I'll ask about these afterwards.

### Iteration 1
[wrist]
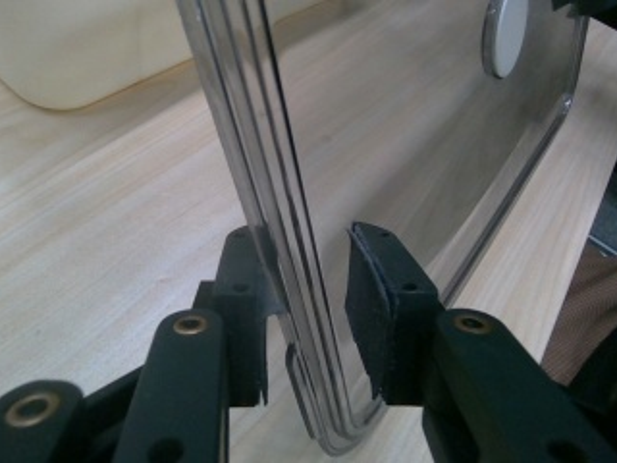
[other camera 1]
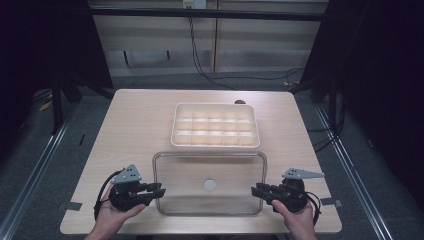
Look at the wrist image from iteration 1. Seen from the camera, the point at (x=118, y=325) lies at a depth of 15cm.

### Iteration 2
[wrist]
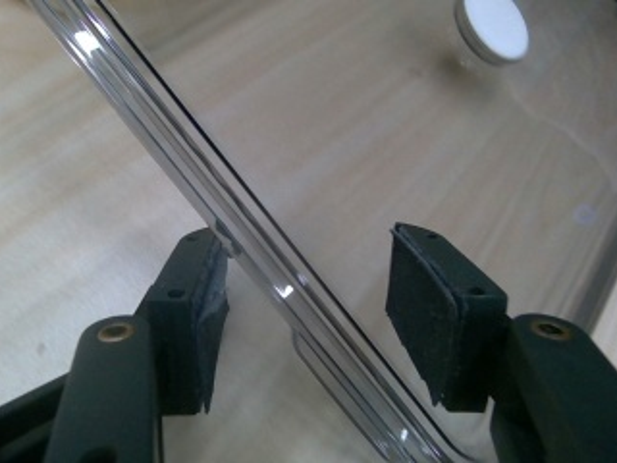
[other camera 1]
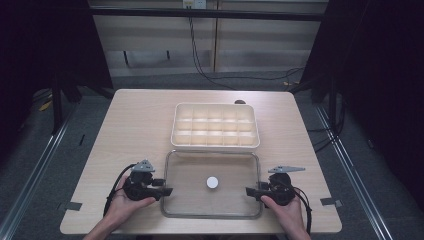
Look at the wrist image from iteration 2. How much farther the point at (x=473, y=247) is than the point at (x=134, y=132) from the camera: 4cm.
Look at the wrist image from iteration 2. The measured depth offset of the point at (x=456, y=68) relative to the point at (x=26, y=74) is 7cm.
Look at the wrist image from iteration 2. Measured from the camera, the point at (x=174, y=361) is 7cm away.
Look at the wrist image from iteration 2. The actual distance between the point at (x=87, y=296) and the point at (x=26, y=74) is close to 8cm.
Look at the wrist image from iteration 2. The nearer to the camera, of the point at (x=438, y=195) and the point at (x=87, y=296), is the point at (x=87, y=296).
